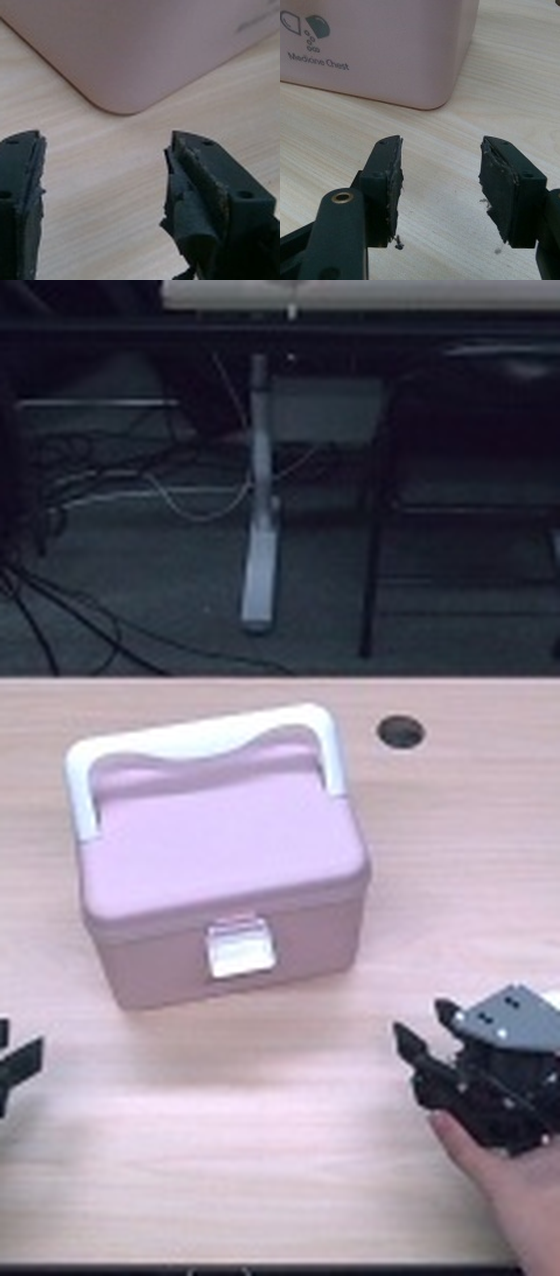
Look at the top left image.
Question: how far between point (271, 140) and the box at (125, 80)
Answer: 92 mm.

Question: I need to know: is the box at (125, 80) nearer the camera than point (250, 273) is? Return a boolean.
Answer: False

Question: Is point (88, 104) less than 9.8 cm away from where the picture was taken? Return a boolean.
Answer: False

